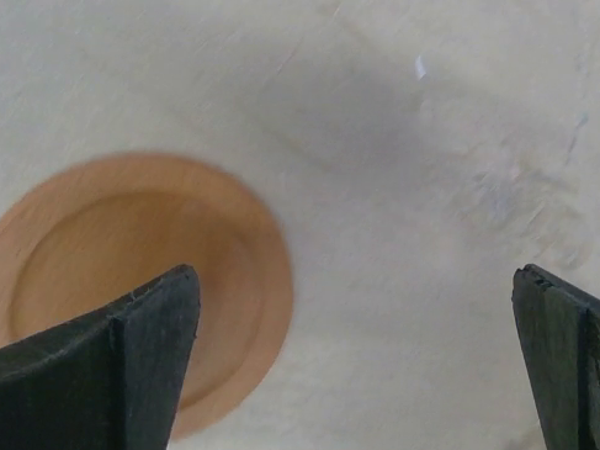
Tell me the distance between the point at (104,85) and the tan coaster at (112,249).
A: 2.1 centimeters B: 4.6 centimeters
Answer: B
Let me check the distance from the point at (575,185) to the point at (489,6).
A: 9.1 centimeters B: 16.8 centimeters
Answer: A
Say which is nearer to the lens: the tan coaster at (112,249) or the point at (521,390).
A: the tan coaster at (112,249) B: the point at (521,390)
Answer: A
Let me know the depth of the point at (160,157).
A: 15.9 centimeters B: 31.3 centimeters
Answer: A
For my depth test, please say which of the point at (551,331) and the point at (489,6) is the farther object.
A: the point at (551,331) B: the point at (489,6)
Answer: B
Order the point at (104,85) and the point at (219,432) by distance to the camera: which is closest?
A: the point at (104,85) B: the point at (219,432)
Answer: A
The point at (219,432) is how far from the point at (551,331)?
A: 8.2 centimeters B: 11.9 centimeters C: 5.6 centimeters
Answer: B
